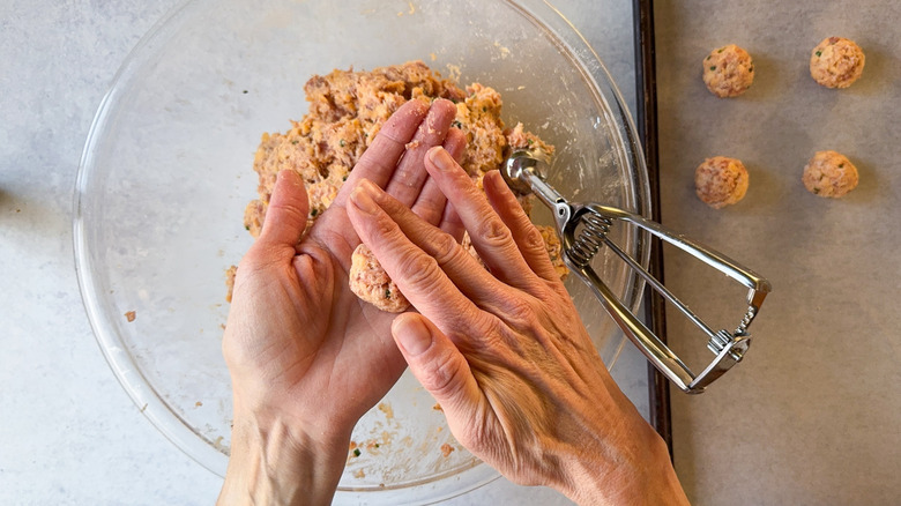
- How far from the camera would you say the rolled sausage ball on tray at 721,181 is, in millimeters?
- 438mm
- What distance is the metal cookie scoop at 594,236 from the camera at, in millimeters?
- 355mm
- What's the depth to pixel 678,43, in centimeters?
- 46.3cm
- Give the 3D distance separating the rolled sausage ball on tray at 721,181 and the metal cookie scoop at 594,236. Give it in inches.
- 5.4in
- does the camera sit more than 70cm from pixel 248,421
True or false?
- false
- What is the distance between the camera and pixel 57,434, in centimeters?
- 45.3cm
